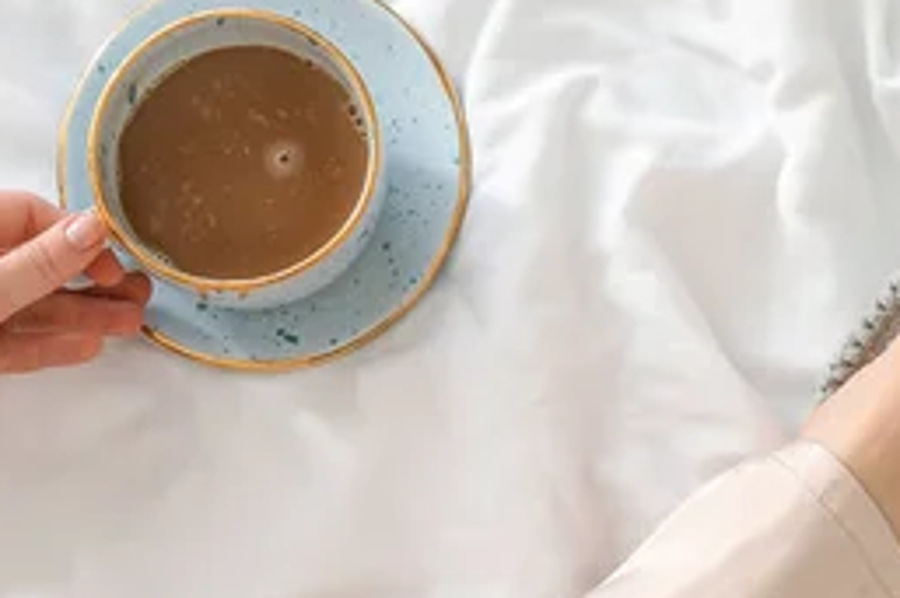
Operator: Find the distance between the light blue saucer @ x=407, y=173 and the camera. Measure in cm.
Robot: 101.6
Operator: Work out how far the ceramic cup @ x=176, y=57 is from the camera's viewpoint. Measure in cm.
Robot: 98.0
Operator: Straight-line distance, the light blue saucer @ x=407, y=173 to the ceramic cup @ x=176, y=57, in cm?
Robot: 9.7
